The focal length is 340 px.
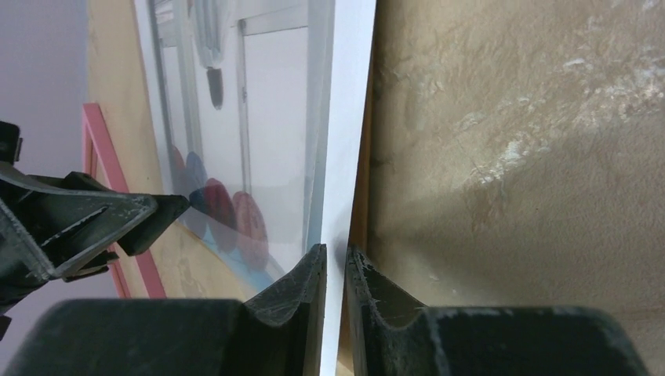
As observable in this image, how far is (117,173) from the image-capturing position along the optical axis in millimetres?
524

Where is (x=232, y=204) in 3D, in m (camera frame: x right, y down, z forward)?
(-0.081, 0.009, 0.258)

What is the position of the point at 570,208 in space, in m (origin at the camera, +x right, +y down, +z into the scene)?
(0.069, 0.005, 0.100)

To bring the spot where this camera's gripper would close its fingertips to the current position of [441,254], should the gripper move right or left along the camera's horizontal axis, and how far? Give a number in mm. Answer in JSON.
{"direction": "right", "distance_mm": 43}

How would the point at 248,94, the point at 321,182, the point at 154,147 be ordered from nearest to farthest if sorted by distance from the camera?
1. the point at 321,182
2. the point at 248,94
3. the point at 154,147

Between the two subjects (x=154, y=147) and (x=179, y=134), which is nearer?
(x=179, y=134)

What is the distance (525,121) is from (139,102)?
1.317ft

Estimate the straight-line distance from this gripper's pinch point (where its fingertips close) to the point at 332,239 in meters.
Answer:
0.012

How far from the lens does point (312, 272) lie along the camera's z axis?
0.341ft

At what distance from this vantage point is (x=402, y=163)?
14.0cm

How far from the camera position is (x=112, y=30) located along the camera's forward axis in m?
0.399

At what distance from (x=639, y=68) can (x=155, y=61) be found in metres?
0.344

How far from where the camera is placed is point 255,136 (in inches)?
8.35

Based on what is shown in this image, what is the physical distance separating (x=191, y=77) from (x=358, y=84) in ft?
0.596

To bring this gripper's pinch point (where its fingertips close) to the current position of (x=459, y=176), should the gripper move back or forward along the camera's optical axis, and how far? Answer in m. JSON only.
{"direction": "back", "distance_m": 0.025}

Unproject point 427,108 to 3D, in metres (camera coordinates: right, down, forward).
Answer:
(0.033, -0.031, 0.127)

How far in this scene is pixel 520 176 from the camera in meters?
0.109

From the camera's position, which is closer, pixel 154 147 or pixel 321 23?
pixel 321 23

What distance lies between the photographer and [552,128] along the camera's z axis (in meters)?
0.099

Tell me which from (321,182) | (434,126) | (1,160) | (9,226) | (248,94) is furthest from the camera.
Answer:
(1,160)

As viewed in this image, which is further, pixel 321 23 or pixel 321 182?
pixel 321 182

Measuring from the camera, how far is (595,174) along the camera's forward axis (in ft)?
0.309

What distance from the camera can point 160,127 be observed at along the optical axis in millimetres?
338

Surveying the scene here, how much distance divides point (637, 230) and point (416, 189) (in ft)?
0.229

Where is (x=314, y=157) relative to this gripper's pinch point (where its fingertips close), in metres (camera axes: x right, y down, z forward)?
(-0.011, -0.044, 0.024)

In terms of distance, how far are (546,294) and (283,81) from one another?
0.150m

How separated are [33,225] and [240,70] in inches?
7.70
